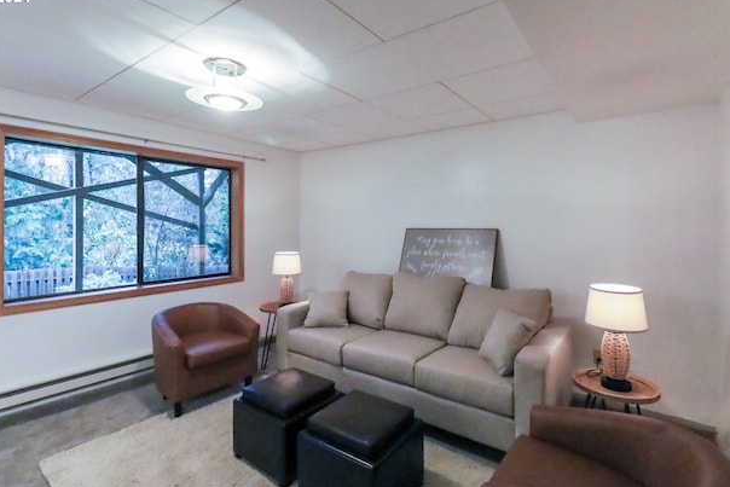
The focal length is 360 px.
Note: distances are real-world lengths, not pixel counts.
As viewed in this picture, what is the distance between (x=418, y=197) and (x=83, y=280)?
3188 mm

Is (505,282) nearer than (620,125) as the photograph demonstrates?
No

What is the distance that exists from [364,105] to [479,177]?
4.21 feet

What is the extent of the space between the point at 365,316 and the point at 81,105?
2.96 m

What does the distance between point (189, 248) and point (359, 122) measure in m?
2.26

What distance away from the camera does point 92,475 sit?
2065 mm

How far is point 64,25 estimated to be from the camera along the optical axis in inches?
68.5

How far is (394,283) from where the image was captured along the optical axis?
3446 millimetres

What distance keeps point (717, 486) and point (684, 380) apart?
1.82 metres

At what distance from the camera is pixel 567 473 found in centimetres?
149

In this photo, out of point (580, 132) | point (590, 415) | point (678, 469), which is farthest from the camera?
point (580, 132)

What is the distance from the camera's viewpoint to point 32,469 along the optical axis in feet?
6.94

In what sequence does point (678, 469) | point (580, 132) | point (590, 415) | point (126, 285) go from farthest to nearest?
point (126, 285) > point (580, 132) > point (590, 415) > point (678, 469)

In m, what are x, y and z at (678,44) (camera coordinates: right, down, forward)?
(1.36, -0.87, 1.59)

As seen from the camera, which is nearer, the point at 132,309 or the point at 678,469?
the point at 678,469

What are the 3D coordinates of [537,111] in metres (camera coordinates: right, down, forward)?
(1.42, -1.09, 3.02)

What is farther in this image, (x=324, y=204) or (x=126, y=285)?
(x=324, y=204)

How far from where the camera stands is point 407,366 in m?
2.57

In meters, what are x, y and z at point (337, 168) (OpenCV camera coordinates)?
(-0.33, -0.91, 4.44)

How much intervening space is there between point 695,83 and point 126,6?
9.72 ft

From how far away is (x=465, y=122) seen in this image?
3.34 metres

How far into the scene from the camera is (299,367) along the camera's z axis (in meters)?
3.27

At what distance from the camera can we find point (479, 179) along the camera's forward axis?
11.2 ft
